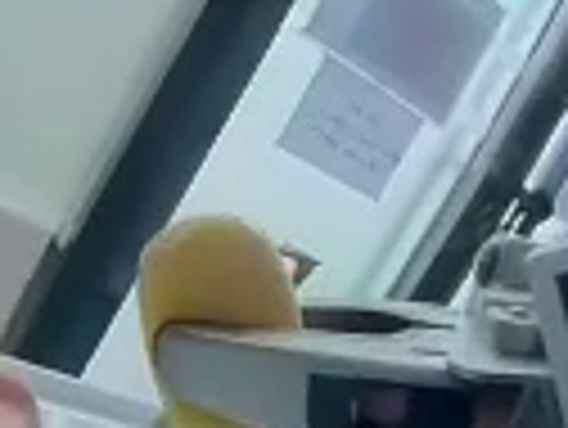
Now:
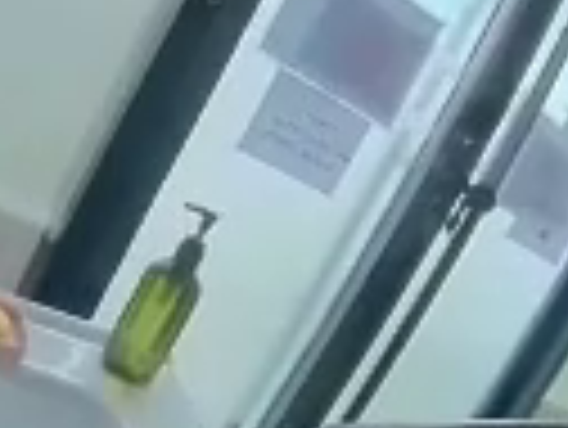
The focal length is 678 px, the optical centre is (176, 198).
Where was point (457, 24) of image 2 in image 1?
[520, 12]
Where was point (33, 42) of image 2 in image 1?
[46, 18]
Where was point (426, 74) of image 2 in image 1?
[484, 66]
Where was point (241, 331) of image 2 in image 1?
hidden
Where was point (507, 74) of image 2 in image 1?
out of view
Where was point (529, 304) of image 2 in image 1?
out of view
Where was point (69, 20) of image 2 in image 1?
out of view
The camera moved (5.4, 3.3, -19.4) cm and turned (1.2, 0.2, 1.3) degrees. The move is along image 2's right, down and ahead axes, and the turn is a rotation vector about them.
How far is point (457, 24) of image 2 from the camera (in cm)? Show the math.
In image 1: (520, 12)
Lens distortion: too large to triangulate
Depth by eye ≈ 164.8 cm
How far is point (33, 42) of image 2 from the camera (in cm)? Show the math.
In image 1: (46, 18)
Lens distortion: small
With the camera's turn undone = (46, 18) rotated by (-1.2, -0.2, -1.3) degrees = (40, 36)
Shift in x = 40 - 33 = 7 px, too small to triangulate
Depth by eye ≈ 134.1 cm
